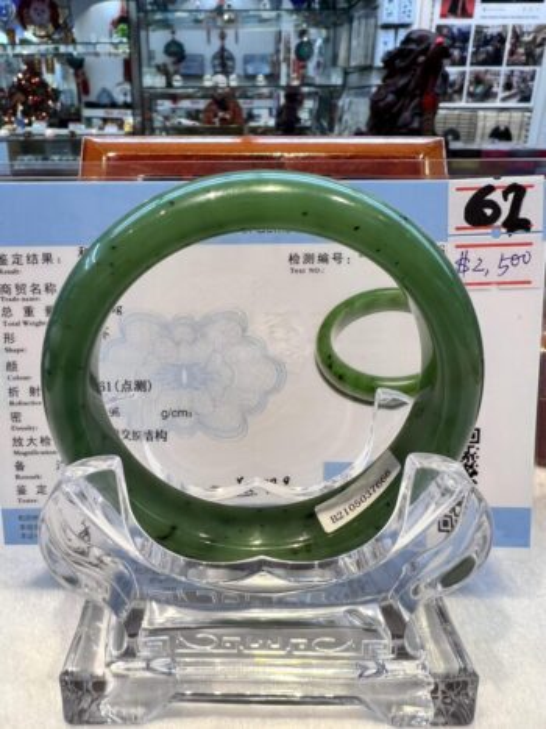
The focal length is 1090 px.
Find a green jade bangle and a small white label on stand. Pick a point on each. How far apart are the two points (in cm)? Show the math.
Green jade bangle: at (233, 216), depth ≈ 19.8 cm
Small white label on stand: at (358, 494), depth ≈ 22.4 cm
Gap in the image plane ≈ 5.9 cm
Depth gap = 22.4 - 19.8 = 2.6 cm
Straight-line distance = √(gap in the image plane² + depth gap²) = √(5.9² + 2.6²) = 6.4 cm
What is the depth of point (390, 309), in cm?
24.1
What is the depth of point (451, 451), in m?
0.213
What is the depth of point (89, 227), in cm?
23.4
